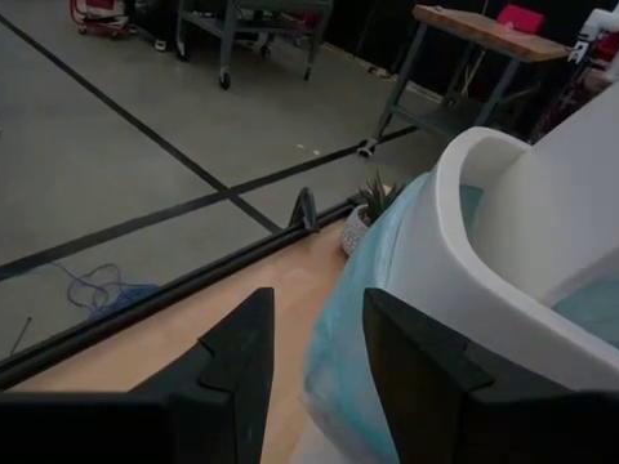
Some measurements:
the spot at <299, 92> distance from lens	374 cm
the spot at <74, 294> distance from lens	141 cm
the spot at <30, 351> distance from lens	38 cm
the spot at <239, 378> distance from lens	6 cm
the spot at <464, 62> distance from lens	362 cm
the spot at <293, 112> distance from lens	332 cm
